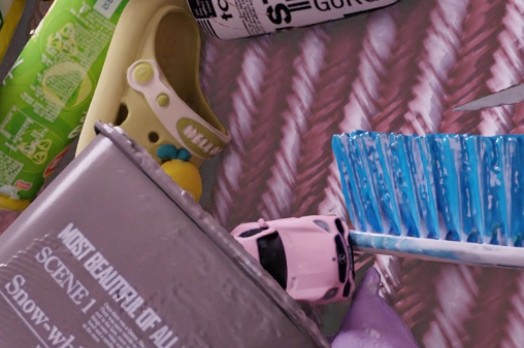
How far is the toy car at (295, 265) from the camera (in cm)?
58.5
